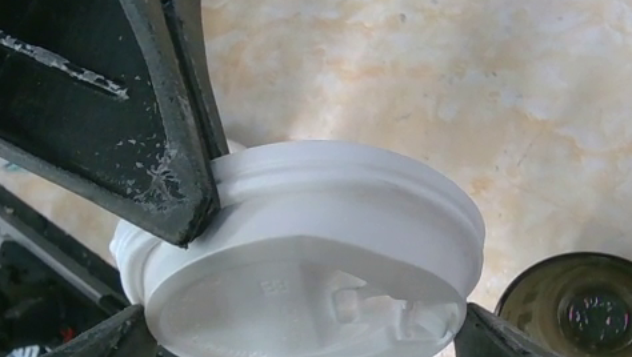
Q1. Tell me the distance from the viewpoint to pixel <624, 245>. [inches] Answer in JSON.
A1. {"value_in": 13.3}

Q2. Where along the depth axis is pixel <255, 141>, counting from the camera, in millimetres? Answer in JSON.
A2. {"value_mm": 470}

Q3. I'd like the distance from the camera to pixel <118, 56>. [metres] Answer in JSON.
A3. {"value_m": 0.126}

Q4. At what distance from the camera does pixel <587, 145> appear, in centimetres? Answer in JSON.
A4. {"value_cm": 35.1}

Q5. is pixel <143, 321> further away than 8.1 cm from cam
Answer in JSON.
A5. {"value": true}

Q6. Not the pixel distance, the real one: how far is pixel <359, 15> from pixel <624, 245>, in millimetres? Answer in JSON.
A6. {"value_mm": 238}

